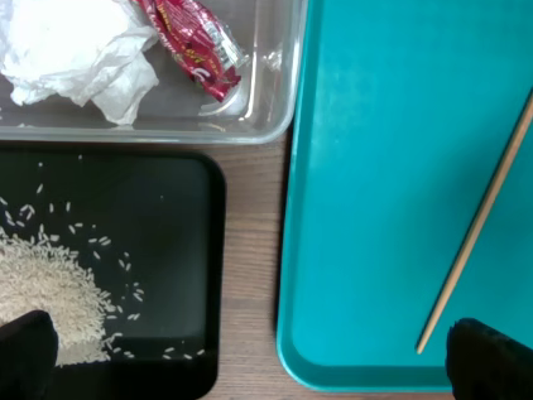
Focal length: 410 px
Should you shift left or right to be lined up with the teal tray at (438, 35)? Right.
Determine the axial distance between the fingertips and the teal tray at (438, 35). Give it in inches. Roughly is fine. Roughly 10 inches.
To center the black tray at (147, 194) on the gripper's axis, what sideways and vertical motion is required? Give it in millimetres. Left: 81 millimetres / down: 68 millimetres.
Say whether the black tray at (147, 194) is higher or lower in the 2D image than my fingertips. Higher.
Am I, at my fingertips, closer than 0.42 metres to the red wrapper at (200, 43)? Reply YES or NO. YES.
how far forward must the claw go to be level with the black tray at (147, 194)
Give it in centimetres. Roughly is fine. Roughly 21 centimetres.
